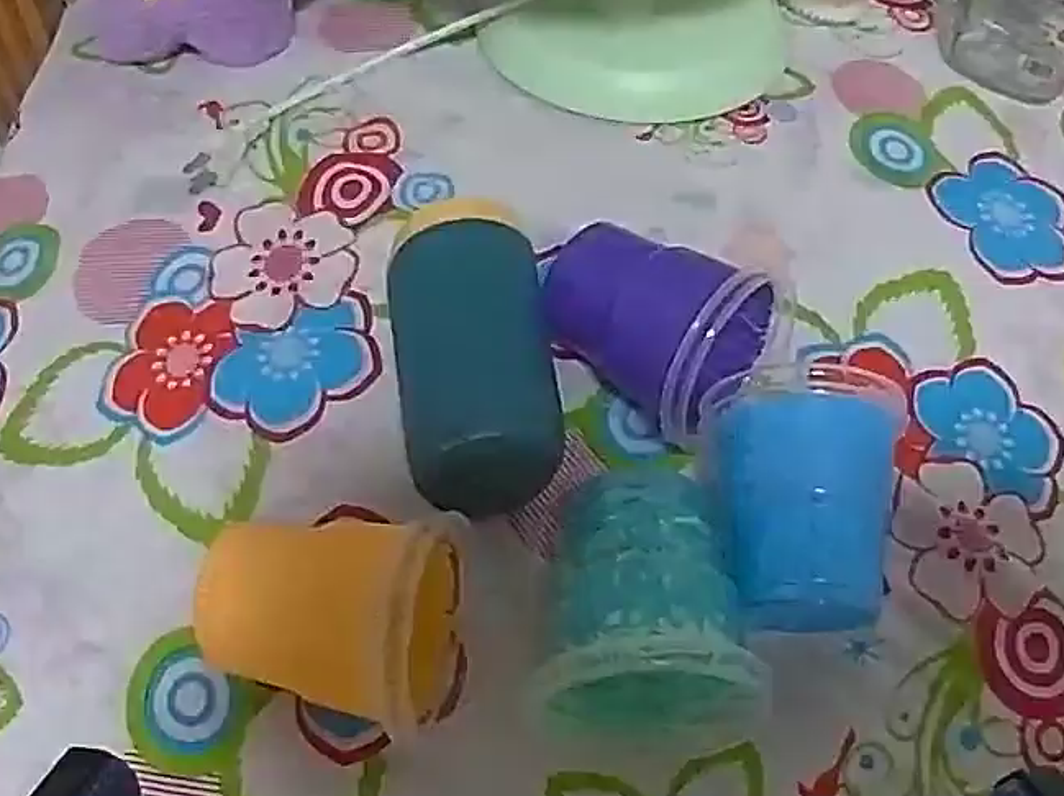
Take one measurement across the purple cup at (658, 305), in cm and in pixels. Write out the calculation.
Physical size ≈ 5.9 cm
Edge pixels: (601, 375), (701, 254)
Apparent size = √((701 - 601)² + (375 - 254)²) = 157 px
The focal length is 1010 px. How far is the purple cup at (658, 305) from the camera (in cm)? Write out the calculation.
Depth = focal length · physical size / apparent size = 1010 · 5.9 / 157 = 38.0 cm
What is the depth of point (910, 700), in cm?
35.3
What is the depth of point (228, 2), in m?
0.484
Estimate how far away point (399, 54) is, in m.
0.523
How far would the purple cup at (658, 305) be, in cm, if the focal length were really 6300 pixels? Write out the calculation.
Depth = focal length · physical size / apparent size = 6300 · 5.9 / 157 = 236.8 cm
